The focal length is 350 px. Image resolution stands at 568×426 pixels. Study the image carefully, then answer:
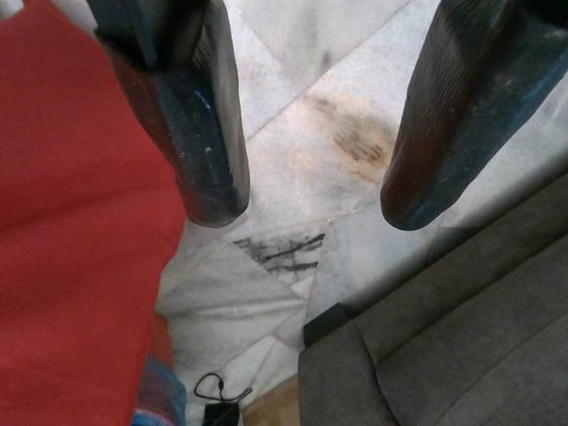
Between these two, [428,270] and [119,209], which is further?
[428,270]

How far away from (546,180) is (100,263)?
3.166 ft

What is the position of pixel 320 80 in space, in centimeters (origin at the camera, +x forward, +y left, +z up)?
(61.8, -6.0, 24.3)

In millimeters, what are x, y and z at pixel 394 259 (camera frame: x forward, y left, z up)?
(874, -268, -105)

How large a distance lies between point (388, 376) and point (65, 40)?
765 millimetres

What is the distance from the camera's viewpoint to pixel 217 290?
2.691 ft

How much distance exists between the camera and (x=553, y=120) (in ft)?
2.49

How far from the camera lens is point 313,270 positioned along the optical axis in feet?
2.76

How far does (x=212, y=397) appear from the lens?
101.1 cm

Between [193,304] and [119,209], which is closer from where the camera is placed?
[119,209]

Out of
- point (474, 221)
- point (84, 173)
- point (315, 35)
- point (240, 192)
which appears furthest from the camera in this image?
point (474, 221)

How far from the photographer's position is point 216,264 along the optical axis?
782 millimetres

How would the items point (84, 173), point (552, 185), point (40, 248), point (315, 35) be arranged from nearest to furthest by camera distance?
point (40, 248)
point (84, 173)
point (315, 35)
point (552, 185)

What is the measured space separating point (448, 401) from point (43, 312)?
0.59 meters

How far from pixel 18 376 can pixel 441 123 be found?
1.089ft

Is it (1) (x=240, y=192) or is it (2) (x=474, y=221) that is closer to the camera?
(1) (x=240, y=192)

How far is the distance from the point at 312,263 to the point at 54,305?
1.937 feet

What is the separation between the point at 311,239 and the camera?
79.2 cm

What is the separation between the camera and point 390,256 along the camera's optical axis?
86.6 centimetres

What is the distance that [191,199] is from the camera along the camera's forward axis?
82 millimetres

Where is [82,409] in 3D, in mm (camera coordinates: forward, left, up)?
(284, 167, -157)

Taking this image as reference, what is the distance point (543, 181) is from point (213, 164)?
100.9 centimetres

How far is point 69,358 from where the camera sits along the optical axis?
0.29 meters
